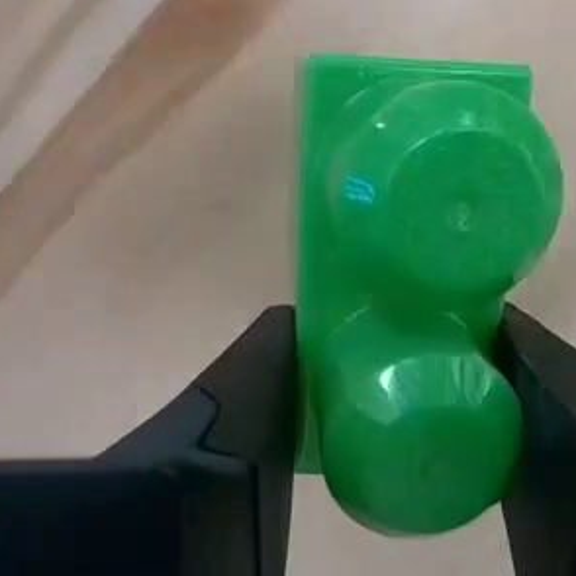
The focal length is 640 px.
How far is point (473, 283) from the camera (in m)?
0.076
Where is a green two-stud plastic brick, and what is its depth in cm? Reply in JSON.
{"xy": [424, 281], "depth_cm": 7.5}
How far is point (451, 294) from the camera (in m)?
0.076
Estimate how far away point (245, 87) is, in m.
0.124
